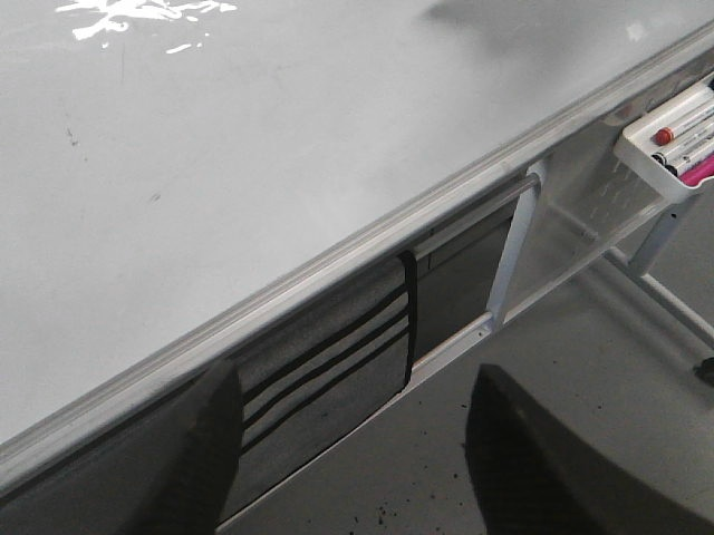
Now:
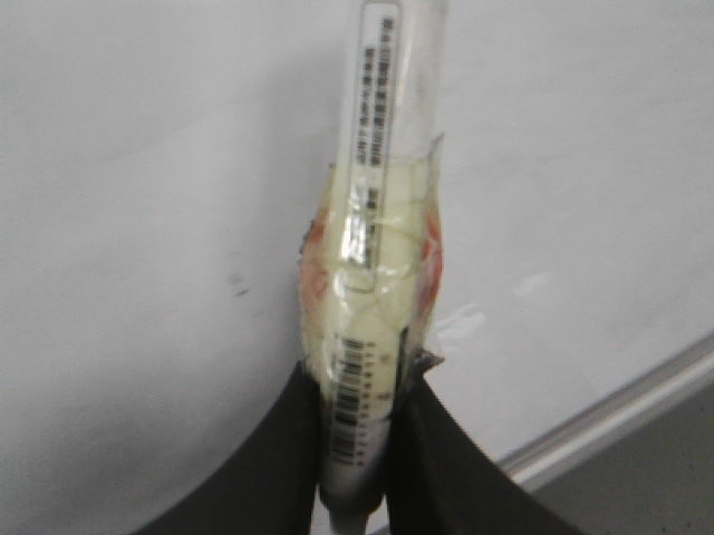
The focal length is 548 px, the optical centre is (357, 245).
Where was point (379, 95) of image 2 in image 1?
out of view
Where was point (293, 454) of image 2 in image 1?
on the gripper
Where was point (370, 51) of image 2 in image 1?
out of view
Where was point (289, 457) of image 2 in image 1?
on the gripper
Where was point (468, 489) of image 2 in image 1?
on the gripper
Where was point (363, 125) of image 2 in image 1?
out of view
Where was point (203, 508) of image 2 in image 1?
on the gripper
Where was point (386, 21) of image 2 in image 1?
out of view
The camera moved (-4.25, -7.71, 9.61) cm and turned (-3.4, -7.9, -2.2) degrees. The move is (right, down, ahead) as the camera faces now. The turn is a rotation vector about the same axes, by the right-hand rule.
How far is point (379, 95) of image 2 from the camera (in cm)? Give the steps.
Same point in image 1: out of view, so can't triangulate
Depth ≈ 8.3 cm
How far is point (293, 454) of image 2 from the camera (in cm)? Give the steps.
Same point in image 1: it moves with the camera, so can't triangulate
Depth ≈ 7.8 cm
